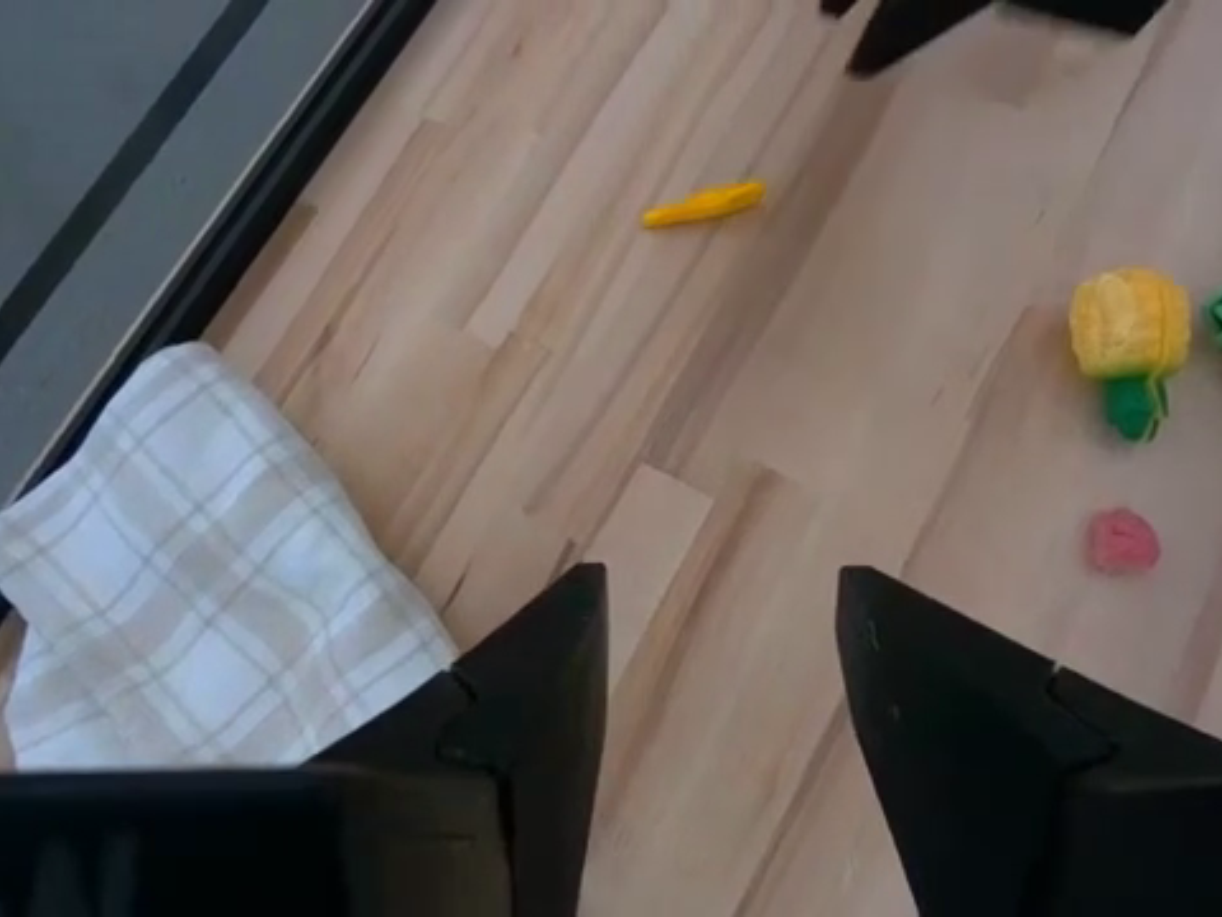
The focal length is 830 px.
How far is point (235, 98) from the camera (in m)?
1.537
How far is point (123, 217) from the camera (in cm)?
149.2
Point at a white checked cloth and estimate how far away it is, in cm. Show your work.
Position in the image: (232, 632)
Opposite edges: (11, 725), (336, 484)
Apparent span = sqrt((336 - 11)^2 + (725 - 484)^2) = 405 px
Physical span ≈ 18.0 cm
Depth = focal length * physical span / apparent span = 830 * 18.0 / 405 = 36.9 cm
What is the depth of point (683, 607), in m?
0.391
